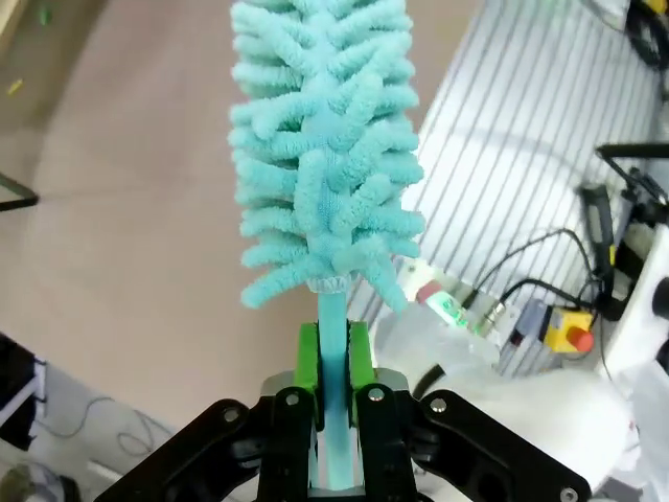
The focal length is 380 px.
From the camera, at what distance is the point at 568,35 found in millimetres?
517

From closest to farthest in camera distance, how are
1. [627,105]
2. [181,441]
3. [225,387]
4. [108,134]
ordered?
1. [181,441]
2. [108,134]
3. [225,387]
4. [627,105]

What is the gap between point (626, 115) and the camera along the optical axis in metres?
0.561

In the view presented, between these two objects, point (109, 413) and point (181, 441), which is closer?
point (181, 441)

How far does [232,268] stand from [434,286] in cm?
31.5

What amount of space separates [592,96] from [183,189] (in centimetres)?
70.0

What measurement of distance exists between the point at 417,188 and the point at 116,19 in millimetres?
469

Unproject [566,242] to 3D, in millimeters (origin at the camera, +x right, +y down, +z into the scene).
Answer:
(412, -26, 591)

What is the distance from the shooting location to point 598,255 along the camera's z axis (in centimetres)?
59.2

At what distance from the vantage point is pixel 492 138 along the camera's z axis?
54.3cm

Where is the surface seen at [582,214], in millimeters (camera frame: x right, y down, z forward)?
(453, -76, 588)

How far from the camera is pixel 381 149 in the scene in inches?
4.24

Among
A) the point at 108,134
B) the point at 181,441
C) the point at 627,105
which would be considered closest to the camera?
the point at 181,441

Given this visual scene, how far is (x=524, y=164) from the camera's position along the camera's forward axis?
0.558 m

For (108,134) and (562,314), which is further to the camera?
(562,314)

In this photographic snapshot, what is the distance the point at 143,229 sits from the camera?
383 millimetres

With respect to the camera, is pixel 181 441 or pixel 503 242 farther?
pixel 503 242

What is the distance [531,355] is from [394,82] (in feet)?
2.222

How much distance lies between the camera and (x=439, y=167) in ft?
1.782

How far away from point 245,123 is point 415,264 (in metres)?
0.486

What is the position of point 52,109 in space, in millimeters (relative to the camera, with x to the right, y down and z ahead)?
(-336, -175, 338)

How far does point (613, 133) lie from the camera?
1.857 ft

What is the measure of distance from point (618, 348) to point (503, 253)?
301mm
